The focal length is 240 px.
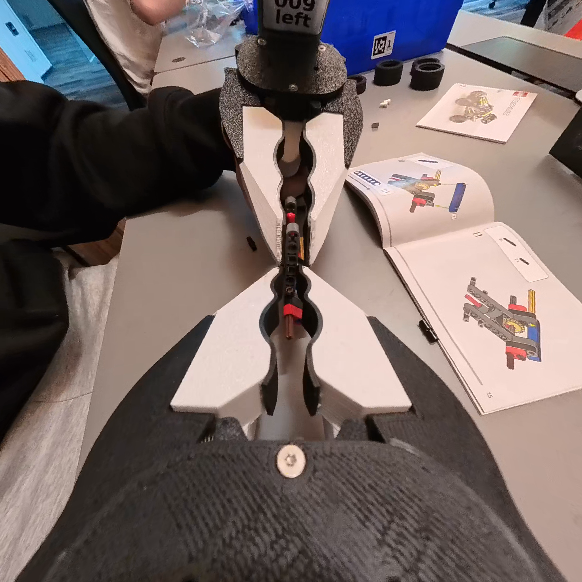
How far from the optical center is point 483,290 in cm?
18.3

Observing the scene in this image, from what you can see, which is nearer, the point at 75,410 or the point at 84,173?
the point at 75,410

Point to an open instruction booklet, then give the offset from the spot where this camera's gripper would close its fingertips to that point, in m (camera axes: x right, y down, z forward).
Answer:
(472,315), offset (0.129, 0.032, 0.021)

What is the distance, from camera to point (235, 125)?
15.0cm

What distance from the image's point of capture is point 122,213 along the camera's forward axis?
283 mm

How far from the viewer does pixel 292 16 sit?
15.5cm

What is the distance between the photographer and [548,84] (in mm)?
350

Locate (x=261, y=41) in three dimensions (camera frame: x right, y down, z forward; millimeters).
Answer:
(-20, -167, 163)

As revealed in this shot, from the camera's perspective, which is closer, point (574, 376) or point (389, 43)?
point (574, 376)

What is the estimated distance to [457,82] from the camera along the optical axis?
1.246ft

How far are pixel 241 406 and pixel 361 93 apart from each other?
50.2 cm

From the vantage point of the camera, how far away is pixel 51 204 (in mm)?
273

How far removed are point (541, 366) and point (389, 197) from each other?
0.533 feet

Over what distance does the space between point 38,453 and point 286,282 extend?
0.903 feet

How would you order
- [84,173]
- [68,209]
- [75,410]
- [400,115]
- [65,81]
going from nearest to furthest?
[75,410]
[84,173]
[68,209]
[400,115]
[65,81]

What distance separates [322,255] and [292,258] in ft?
0.29

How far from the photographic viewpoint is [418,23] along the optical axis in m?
0.41

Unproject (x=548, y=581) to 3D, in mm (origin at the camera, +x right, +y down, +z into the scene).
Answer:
(41, 46, 39)
